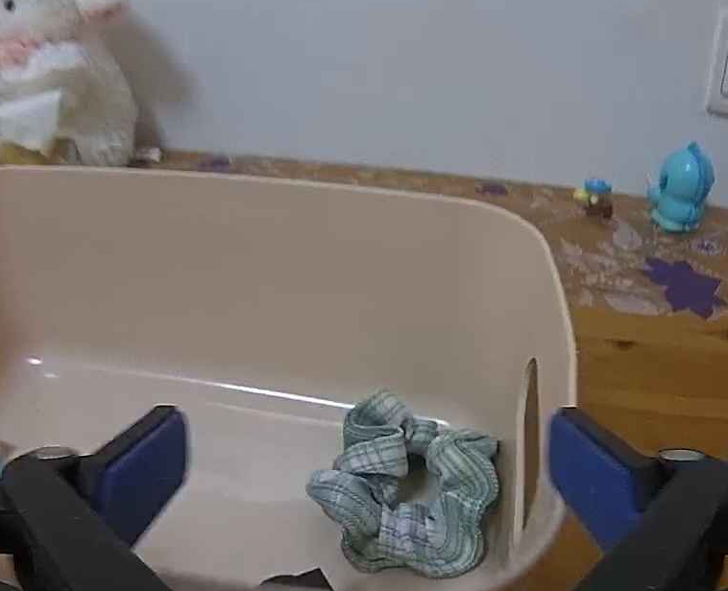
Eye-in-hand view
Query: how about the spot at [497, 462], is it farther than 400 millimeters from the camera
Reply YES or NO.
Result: NO.
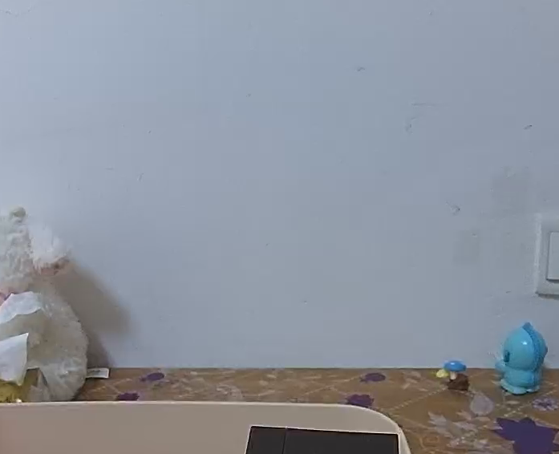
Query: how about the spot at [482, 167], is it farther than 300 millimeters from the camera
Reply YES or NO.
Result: YES.
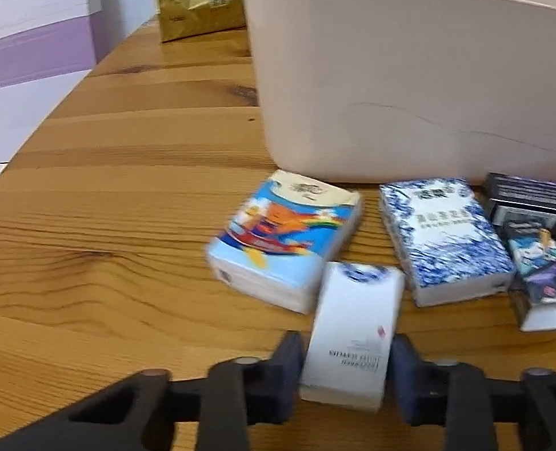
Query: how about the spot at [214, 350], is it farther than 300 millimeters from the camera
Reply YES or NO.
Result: NO.
